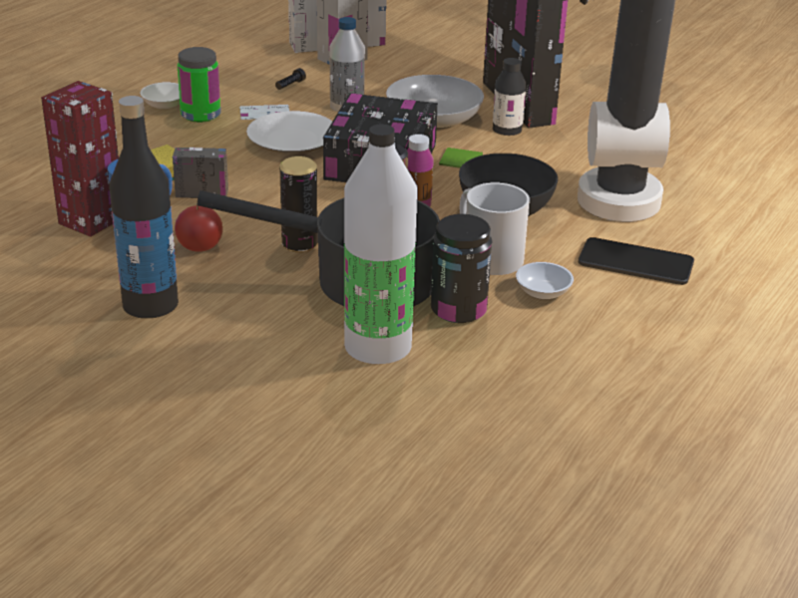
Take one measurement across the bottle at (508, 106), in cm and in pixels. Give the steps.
Real size: about 13.4 cm
Edges: (506, 135), (512, 57)
Size in pixels = sqrt((512 - 506)^2 + (135 - 57)^2) = 78 px
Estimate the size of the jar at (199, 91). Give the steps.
Real size: about 12.8 cm
Edges: (196, 46), (201, 122)
Size in pixels = sqrt((201 - 196)^2 + (122 - 46)^2) = 76 px
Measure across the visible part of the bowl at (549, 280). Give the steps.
Real size: about 7.7 cm
Edges: (518, 280), (573, 280)
Size in pixels = 573 - 518 = 55 px
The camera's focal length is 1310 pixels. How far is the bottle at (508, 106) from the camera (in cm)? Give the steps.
Depth = focal length * real size / size in pixels = 1310 * 13.4 / 78 = 225.1 cm
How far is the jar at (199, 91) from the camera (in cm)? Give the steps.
Depth = focal length * real size / size in pixels = 1310 * 12.8 / 76 = 220.6 cm
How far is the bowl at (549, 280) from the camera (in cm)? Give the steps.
Depth = focal length * real size / size in pixels = 1310 * 7.7 / 55 = 183.4 cm
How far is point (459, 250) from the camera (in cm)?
170.4
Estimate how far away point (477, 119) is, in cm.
230.9
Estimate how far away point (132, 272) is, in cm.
172.3
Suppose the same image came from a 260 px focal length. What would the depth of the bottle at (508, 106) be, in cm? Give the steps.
Depth = focal length * real size / size in pixels = 260 * 13.4 / 78 = 44.7 cm
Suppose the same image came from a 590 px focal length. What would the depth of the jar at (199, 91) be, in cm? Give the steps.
Depth = focal length * real size / size in pixels = 590 * 12.8 / 76 = 99.4 cm
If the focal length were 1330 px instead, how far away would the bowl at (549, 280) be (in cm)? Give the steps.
Depth = focal length * real size / size in pixels = 1330 * 7.7 / 55 = 186.2 cm
